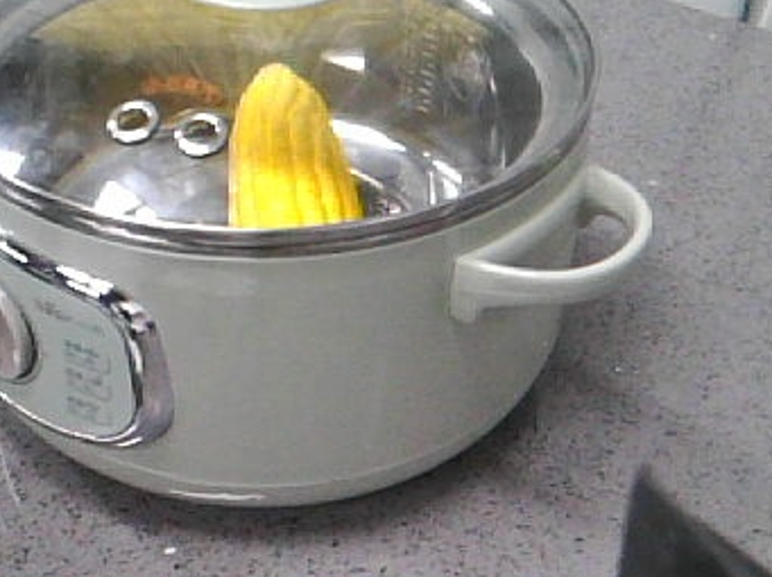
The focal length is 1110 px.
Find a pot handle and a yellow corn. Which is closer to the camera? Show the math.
Pot handle: at (487, 283), depth ≈ 33.7 cm
Yellow corn: at (290, 177), depth ≈ 38.4 cm
Compare the depths: 33.7 < 38.4
Closer: pot handle
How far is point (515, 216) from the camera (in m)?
0.345
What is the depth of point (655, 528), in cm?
10.6
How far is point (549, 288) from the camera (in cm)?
33.1
